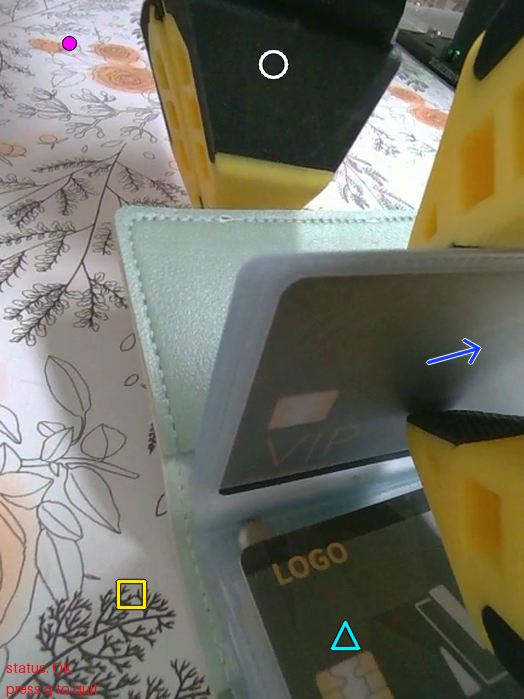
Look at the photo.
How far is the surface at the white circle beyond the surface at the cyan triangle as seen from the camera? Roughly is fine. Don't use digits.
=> three centimetres
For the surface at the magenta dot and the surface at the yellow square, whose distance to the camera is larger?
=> the surface at the magenta dot
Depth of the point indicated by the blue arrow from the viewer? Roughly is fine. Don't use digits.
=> eight centimetres
